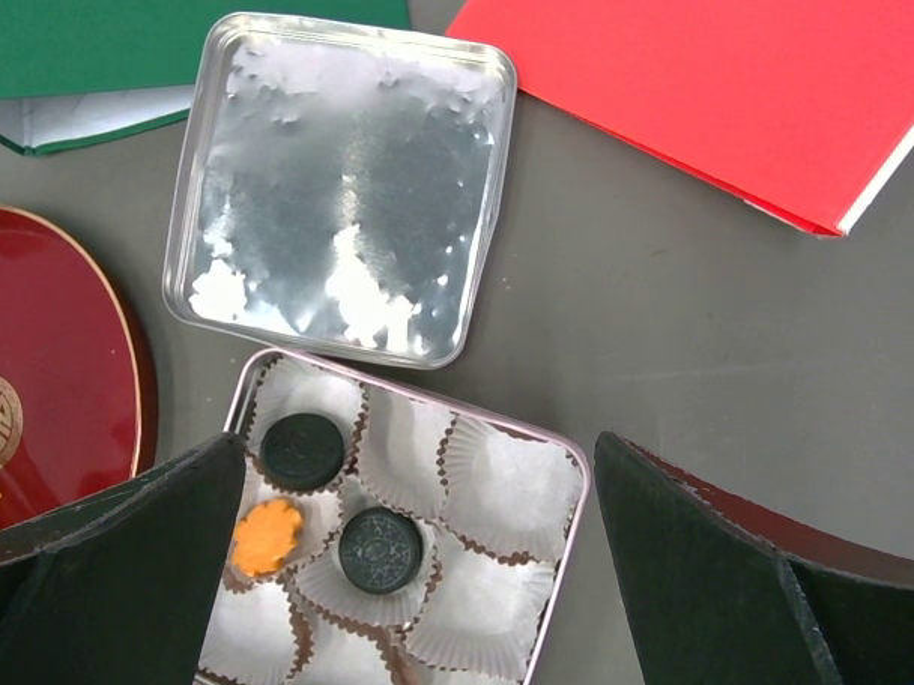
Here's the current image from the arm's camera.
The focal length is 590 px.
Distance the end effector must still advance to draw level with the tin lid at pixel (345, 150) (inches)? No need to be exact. 9
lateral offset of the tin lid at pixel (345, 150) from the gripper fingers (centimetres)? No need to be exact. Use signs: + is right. -5
